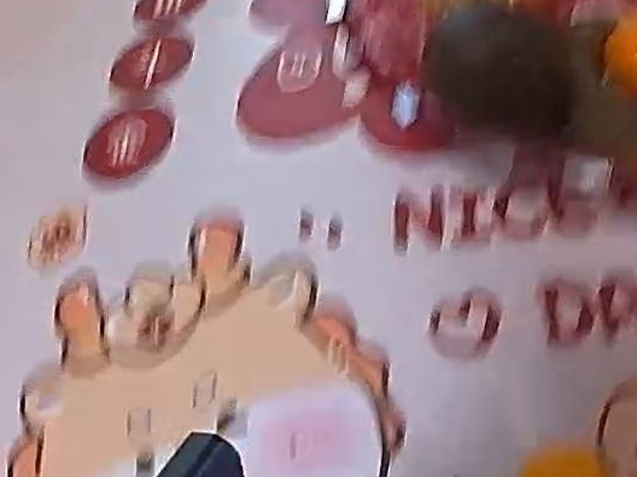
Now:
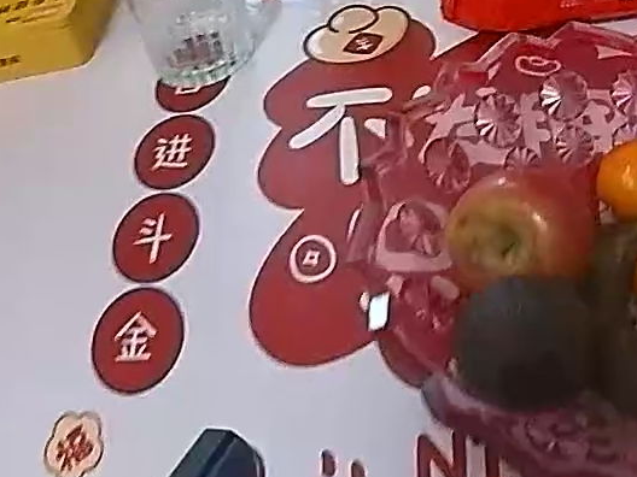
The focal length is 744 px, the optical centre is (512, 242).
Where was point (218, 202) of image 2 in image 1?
[211, 35]
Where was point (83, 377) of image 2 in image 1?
[74, 179]
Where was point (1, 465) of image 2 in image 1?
out of view
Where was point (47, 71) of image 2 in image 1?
out of view
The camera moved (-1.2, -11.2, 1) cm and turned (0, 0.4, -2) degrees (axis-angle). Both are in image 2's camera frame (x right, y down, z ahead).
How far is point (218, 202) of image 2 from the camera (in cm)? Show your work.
Same point in image 1: (211, 35)
Lens distortion: too large to triangulate
Depth by eye ≈ 40.8 cm
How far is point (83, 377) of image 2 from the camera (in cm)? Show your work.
Same point in image 1: (74, 179)
Lens distortion: too large to triangulate
Depth by eye ≈ 33.6 cm
